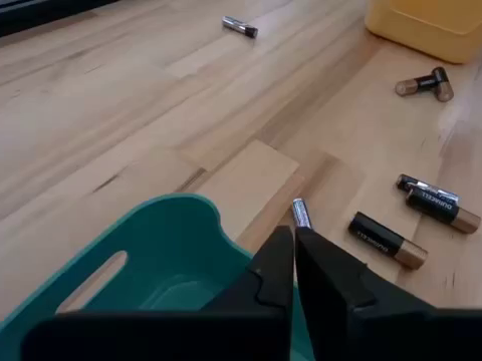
Along the gripper's own axes, the green tray at (186, 261) is offset from the fingertips by five centimetres to the left, four centimetres down and four centimetres forward.
Horizontally, the black-and-copper battery at (367, 229) is offset from the gripper to the right.
The along-axis distance from the fingertips to the black-and-copper battery at (367, 229) works out to nine centimetres.
